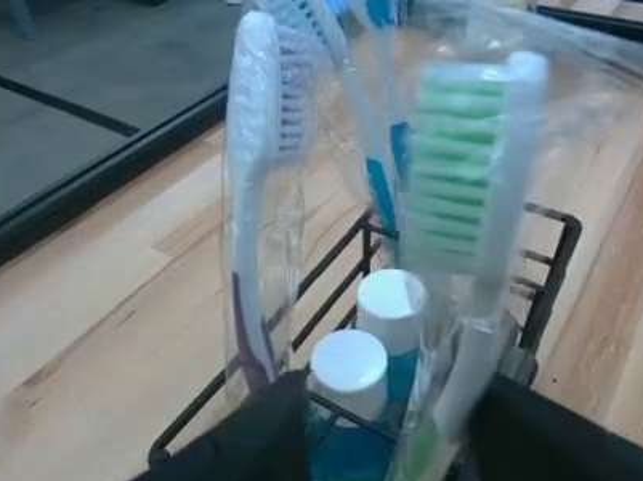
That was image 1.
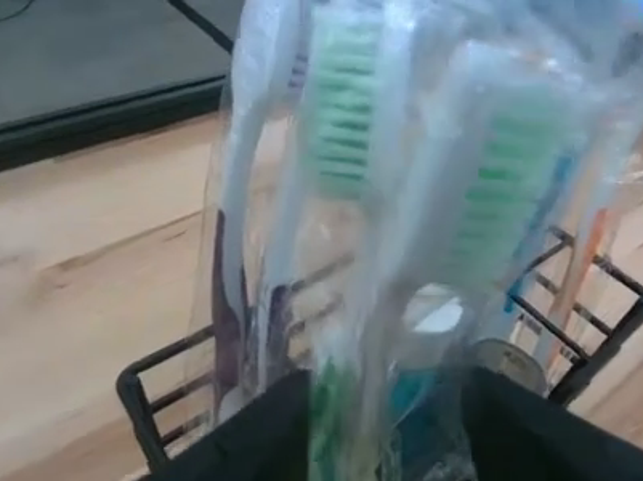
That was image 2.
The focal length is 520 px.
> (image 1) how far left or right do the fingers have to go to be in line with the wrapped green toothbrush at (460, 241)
right by 0.9 cm
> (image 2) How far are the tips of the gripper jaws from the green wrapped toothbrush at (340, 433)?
1.7 cm
